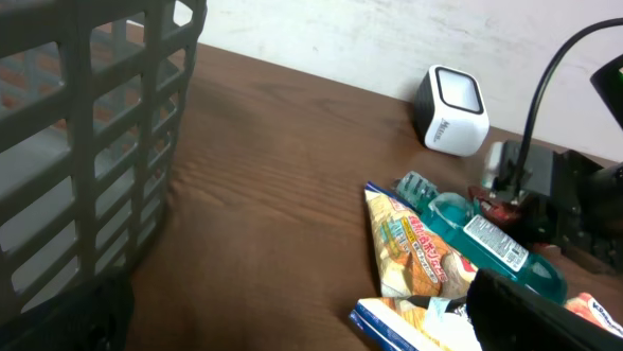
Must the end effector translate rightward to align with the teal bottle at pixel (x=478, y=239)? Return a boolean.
True
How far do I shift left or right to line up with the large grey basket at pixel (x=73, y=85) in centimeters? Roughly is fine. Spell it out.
Left six centimetres.
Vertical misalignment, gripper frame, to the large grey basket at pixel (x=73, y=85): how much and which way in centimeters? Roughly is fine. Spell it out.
Up five centimetres.
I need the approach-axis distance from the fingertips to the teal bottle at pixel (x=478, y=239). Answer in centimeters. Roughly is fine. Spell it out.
Nineteen centimetres.
